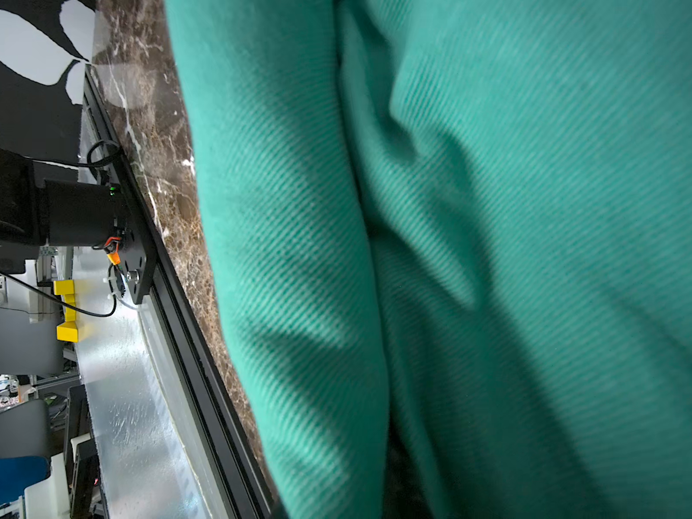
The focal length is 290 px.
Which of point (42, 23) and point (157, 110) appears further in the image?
point (42, 23)

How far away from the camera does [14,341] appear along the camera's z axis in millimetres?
995

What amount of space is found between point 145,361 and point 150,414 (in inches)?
1.99

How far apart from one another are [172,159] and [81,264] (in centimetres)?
44.6

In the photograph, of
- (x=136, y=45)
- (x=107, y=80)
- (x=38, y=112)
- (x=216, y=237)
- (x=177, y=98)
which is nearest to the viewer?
(x=216, y=237)

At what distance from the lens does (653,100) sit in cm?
4.8

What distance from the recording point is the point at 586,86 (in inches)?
2.04

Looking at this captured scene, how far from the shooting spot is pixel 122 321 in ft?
1.171

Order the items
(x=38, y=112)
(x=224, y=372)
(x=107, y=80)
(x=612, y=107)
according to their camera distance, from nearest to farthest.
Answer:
(x=612, y=107), (x=224, y=372), (x=107, y=80), (x=38, y=112)

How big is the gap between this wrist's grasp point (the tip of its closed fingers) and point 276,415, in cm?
3.6

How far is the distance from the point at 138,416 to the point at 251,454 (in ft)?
0.793

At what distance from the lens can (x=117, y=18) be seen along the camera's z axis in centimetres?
35.0

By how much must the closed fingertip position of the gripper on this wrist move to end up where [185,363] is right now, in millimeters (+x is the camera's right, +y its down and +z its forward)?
(-135, 29, 149)

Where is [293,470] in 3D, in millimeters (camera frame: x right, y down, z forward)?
(-12, 45, 65)

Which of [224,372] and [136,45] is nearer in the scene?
[224,372]

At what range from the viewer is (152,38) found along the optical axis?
0.268m

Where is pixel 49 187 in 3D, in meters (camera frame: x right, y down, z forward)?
(-0.275, -0.063, 0.271)

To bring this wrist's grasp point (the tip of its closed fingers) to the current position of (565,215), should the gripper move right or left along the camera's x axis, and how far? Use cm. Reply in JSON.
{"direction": "right", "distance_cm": 4.2}

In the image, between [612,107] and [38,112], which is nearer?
[612,107]

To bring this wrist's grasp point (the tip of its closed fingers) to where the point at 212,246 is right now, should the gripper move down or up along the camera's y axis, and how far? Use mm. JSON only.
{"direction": "up", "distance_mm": 55}

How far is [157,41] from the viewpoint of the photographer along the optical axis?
0.853 feet

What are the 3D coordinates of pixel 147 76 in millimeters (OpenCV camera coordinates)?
(-189, -162, 278)

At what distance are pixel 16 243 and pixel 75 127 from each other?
35.1 centimetres

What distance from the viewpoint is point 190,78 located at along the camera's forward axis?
0.073 metres

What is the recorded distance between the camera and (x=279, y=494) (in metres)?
0.070

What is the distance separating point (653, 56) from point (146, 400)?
1.336 ft

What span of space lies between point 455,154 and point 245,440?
19.9 centimetres
